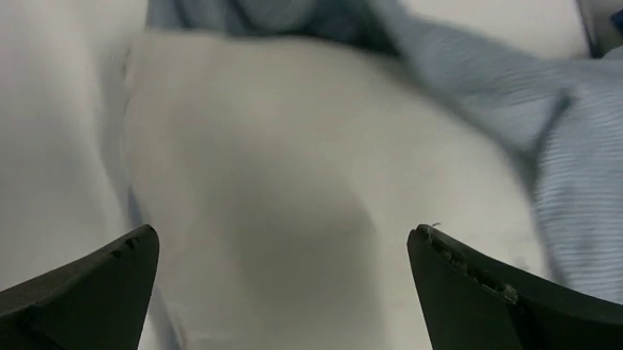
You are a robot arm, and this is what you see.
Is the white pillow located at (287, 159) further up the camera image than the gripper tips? Yes.
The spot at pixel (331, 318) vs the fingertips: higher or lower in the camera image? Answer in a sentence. In the camera image, the spot at pixel (331, 318) appears lower than the fingertips.
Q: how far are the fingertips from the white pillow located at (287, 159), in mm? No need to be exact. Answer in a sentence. From the fingertips, the distance to the white pillow located at (287, 159) comes to 53mm.
